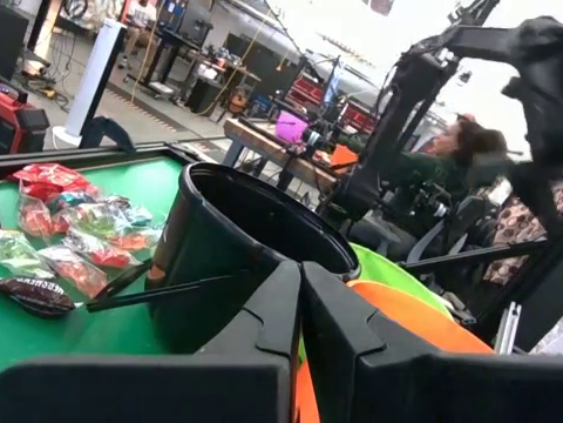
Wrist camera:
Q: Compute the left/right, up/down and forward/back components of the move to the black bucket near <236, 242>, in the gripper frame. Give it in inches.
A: 1.2 to the left; 1.6 down; 4.7 forward
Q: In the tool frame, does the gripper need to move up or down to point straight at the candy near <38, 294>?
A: down
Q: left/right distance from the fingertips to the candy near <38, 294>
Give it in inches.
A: 7.3 to the left
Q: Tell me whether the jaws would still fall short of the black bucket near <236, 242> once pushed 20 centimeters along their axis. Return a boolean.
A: False
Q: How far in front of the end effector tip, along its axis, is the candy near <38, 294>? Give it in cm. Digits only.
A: 15.1
